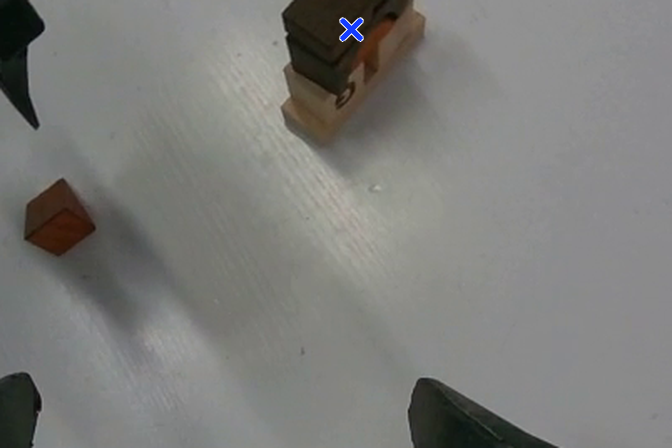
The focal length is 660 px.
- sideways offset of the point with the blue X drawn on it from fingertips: Right by 5.2 centimetres.
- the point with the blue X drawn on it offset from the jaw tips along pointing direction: 20.1 centimetres.
